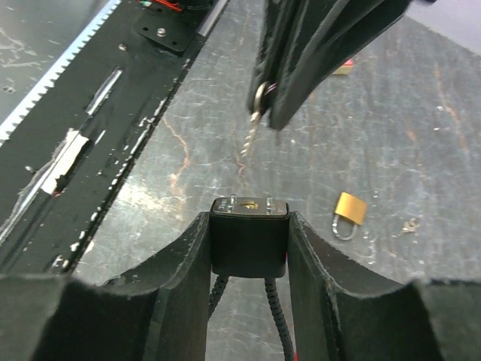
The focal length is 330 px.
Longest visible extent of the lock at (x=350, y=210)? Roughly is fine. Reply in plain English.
The maximum extent of the lock at (x=350, y=210) is roughly 6 cm.

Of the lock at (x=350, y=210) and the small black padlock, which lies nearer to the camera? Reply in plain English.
Depth-wise, of the lock at (x=350, y=210) and the small black padlock, the nearer is the small black padlock.

